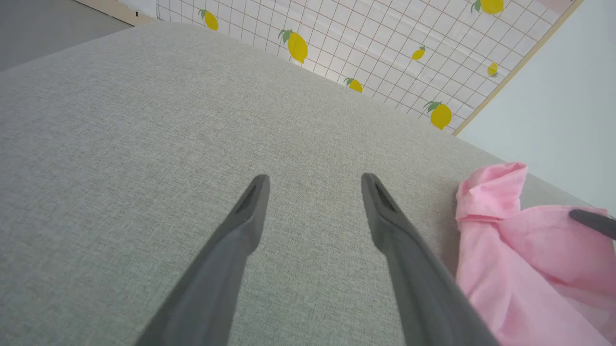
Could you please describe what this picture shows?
Two dark gripper fingers reach over a plain grey surface, with pink fabric at the right, partly held up by a dark tip at the edge, and a white grid panel printed with yellow lemons behind.
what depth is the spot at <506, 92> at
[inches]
36in
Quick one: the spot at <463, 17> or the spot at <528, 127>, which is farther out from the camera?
the spot at <528, 127>
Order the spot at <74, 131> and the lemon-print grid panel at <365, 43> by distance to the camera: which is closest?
the spot at <74, 131>
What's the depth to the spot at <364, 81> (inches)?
34in
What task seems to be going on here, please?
Handling or folding pink fabric
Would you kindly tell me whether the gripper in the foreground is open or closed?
It is open
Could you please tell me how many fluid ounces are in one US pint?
16 fluid ounces
